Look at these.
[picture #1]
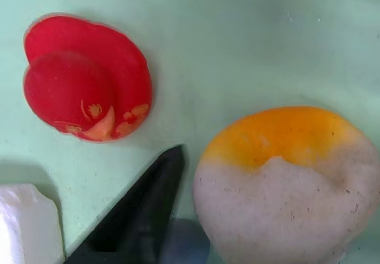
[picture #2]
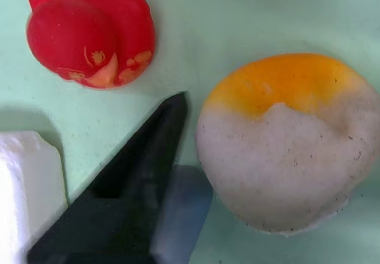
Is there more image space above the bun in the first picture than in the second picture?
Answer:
yes
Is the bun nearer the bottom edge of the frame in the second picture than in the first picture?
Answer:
no
